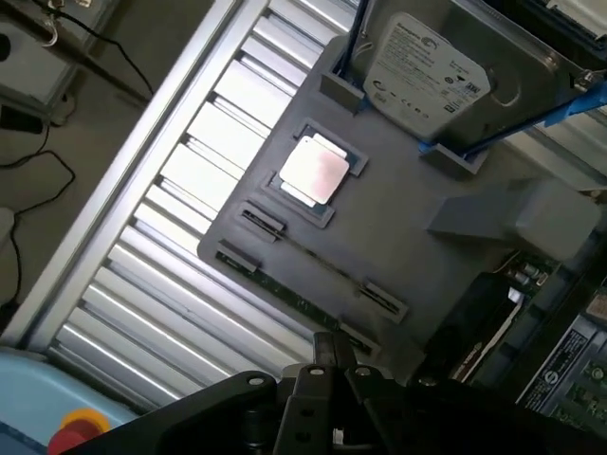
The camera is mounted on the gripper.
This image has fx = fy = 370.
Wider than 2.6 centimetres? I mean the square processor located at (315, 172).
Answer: yes
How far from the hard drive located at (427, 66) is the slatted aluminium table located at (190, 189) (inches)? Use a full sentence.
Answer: distance from the slatted aluminium table located at (190, 189) to the hard drive located at (427, 66) is roughly 7.7 inches
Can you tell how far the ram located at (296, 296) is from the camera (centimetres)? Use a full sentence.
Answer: The camera is separated from the ram located at (296, 296) by 29.1 centimetres.
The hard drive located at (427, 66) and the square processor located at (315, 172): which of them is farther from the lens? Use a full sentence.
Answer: Between the hard drive located at (427, 66) and the square processor located at (315, 172), the greater distance from the camera belongs to the square processor.
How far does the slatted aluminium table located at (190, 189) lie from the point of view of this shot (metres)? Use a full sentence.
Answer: Relative to the camera, the slatted aluminium table located at (190, 189) sits at a depth of 0.299 metres.
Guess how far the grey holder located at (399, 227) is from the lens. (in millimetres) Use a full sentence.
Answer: The range from the camera to the grey holder located at (399, 227) is 292 millimetres.
